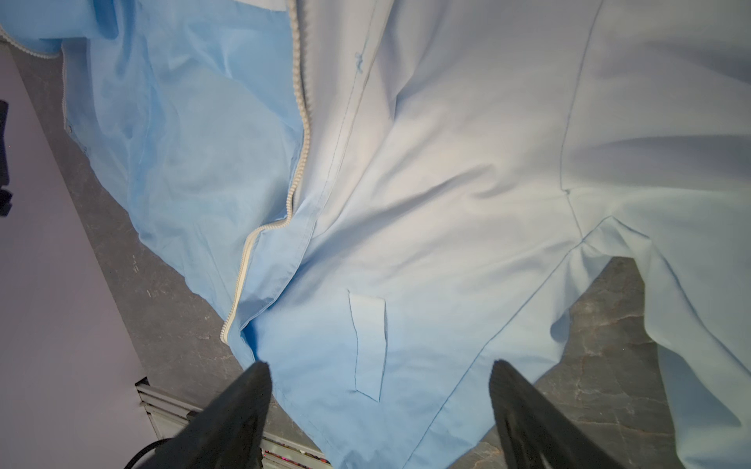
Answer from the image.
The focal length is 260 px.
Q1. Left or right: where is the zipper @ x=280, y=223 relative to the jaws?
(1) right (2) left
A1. 2

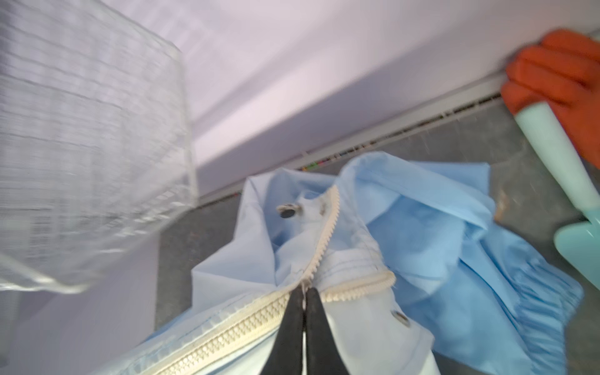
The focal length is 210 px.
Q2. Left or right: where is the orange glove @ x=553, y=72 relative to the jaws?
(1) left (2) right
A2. 2

